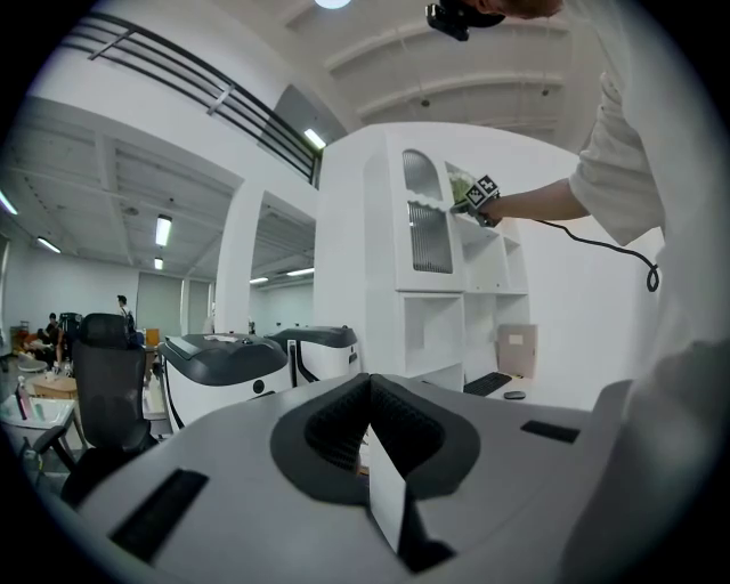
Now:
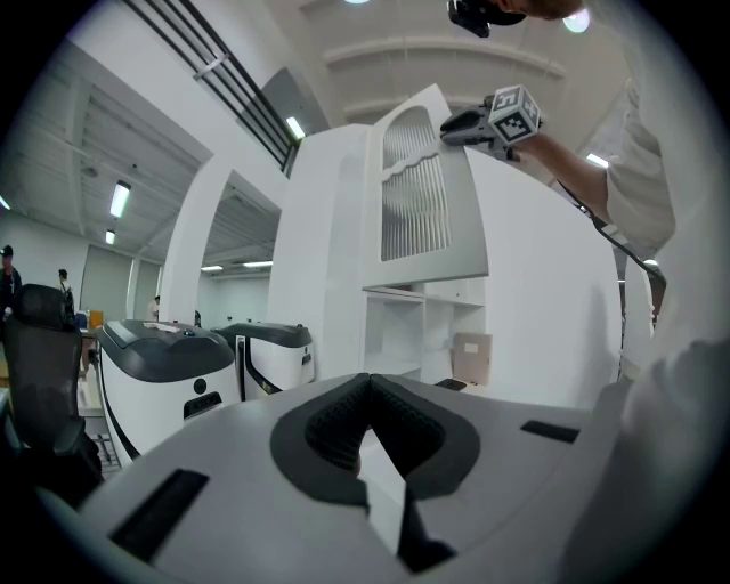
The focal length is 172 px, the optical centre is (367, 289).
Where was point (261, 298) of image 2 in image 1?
[307, 303]
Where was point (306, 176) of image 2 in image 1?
[333, 185]
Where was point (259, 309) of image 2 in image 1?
[306, 314]
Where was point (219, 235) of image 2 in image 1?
[262, 250]
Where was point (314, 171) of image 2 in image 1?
[340, 179]
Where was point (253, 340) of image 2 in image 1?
[303, 343]
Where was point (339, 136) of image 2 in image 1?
[358, 140]
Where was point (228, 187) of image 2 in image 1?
[264, 207]
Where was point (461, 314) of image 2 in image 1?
[504, 304]
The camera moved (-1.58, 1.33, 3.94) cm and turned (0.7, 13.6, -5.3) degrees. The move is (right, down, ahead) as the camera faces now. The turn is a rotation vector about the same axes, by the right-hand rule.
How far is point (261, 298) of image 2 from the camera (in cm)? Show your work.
In image 1: (307, 303)
Lens distortion: too large to triangulate
Depth by eye ~ 494.8 cm
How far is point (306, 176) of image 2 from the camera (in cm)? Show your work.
In image 1: (333, 185)
Lens distortion: too large to triangulate
Depth by eye ~ 183.7 cm
